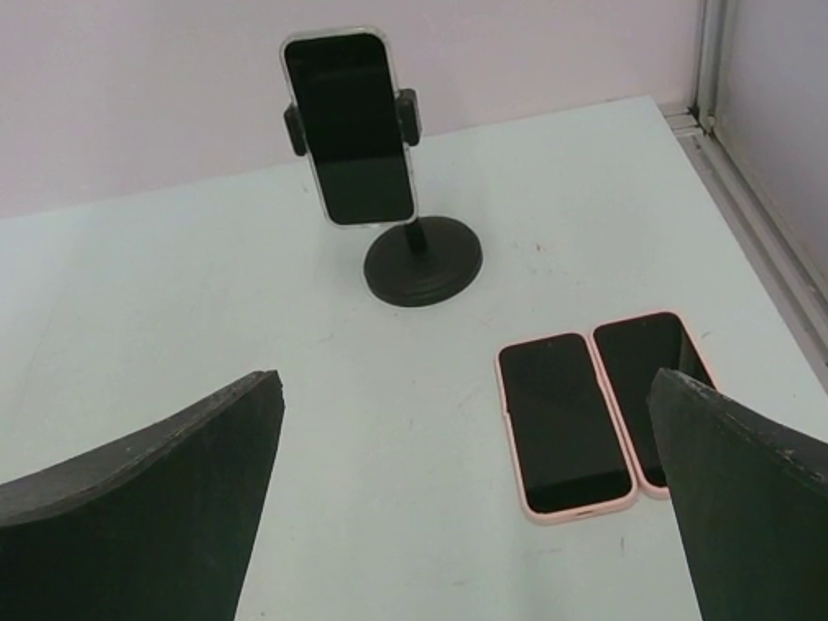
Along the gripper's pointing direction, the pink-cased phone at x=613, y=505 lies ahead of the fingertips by 80 mm.
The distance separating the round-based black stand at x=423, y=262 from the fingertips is 438 mm.
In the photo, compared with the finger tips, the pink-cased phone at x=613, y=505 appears lower.
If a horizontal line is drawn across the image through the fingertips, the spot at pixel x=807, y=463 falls below it.
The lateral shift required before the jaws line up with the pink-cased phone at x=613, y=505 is 93 mm to the right.
